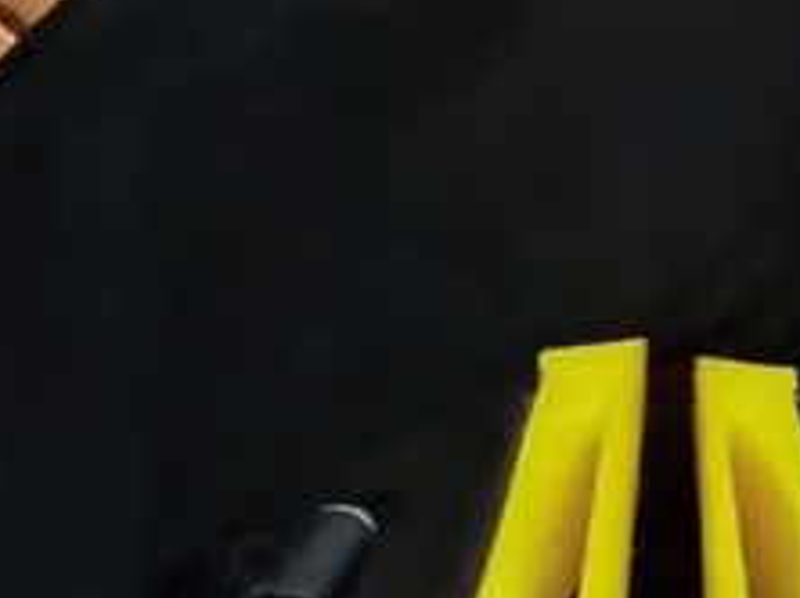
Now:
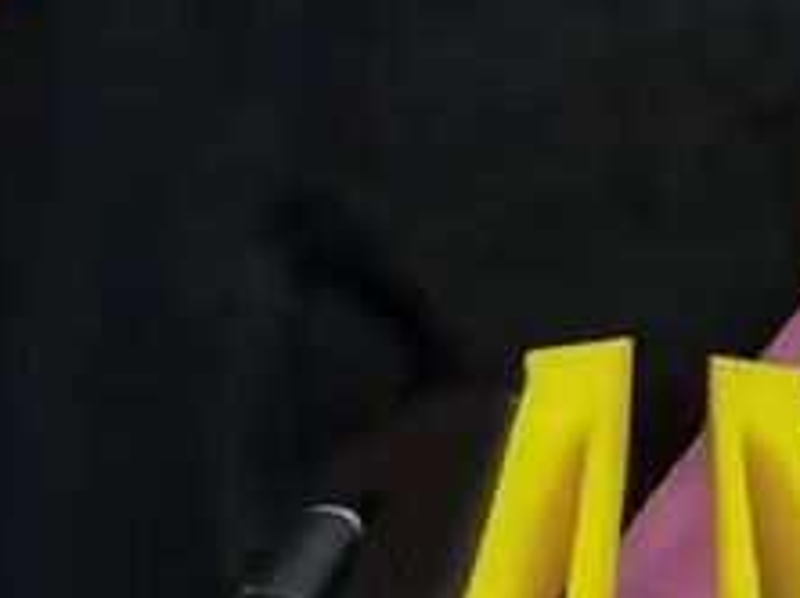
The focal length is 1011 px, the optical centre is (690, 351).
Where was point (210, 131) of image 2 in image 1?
[73, 484]
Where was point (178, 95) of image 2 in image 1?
[28, 442]
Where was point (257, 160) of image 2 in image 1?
[133, 514]
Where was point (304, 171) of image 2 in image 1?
[188, 520]
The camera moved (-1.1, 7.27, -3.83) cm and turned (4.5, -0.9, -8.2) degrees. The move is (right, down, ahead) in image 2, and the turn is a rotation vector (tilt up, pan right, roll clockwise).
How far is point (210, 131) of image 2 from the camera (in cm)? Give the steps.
In image 1: (73, 484)
Lens distortion: too large to triangulate
Depth by eye ≈ 21.4 cm
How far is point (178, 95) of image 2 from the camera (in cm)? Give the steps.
In image 1: (28, 442)
Lens distortion: too large to triangulate
Depth by eye ≈ 21.4 cm
